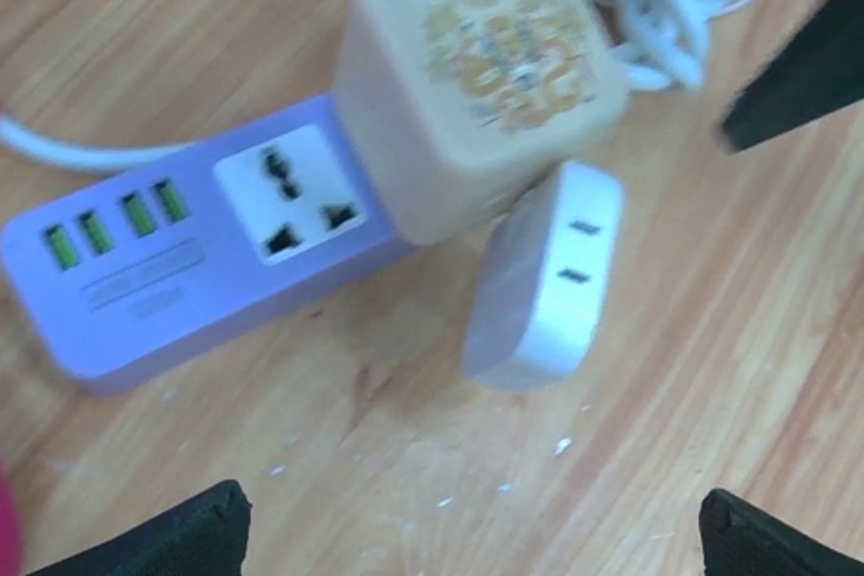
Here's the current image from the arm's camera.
Were the beige cube plug at (x=478, y=89) swapped with the purple power strip, would the beige cube plug at (x=478, y=89) move toward the right side of the frame? Answer: no
In a horizontally flipped copy of this image, which side of the beige cube plug at (x=478, y=89) would the purple power strip be on, left or right? Answer: right
